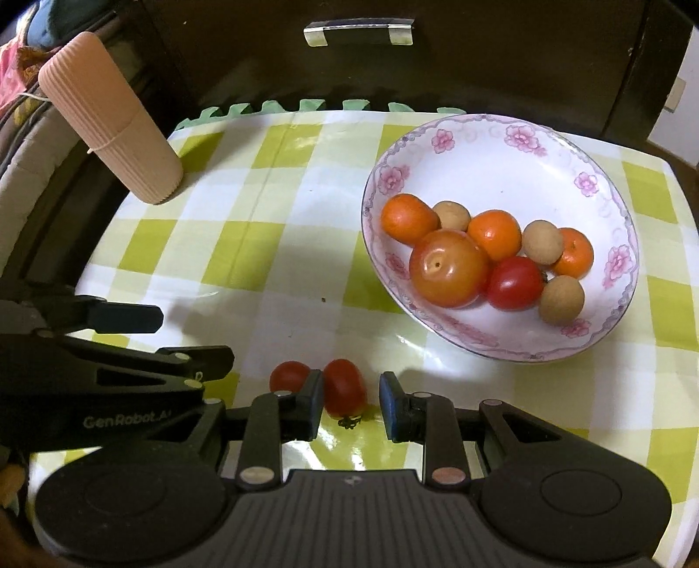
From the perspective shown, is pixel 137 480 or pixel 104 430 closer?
pixel 137 480

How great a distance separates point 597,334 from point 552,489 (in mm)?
130

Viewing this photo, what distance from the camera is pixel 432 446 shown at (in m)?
0.069

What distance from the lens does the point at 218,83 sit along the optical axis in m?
0.282

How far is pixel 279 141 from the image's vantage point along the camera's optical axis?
269 millimetres

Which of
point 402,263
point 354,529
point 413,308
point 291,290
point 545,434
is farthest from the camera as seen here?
point 291,290

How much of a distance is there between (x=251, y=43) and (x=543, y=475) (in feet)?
1.182

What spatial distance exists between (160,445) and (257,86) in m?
0.346

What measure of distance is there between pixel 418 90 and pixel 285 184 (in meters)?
0.149

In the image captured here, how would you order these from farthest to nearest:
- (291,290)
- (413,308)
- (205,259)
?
(205,259) → (291,290) → (413,308)

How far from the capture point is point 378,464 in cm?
16.7

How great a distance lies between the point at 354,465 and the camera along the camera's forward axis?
6.65 inches

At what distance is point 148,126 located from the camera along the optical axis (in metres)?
0.207

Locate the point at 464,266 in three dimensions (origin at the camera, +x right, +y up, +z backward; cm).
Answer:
(5.5, 1.8, -15.1)

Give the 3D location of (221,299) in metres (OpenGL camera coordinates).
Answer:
(-0.093, 0.003, -0.220)

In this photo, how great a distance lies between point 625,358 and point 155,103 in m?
0.544

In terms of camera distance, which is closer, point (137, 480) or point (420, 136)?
point (137, 480)

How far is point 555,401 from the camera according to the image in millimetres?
159

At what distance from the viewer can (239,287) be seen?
222 millimetres

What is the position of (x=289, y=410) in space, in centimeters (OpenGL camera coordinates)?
(-2.0, -3.4, -9.8)

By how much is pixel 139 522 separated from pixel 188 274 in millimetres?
225

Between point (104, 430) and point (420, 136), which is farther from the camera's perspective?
point (420, 136)

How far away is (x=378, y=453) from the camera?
169 mm
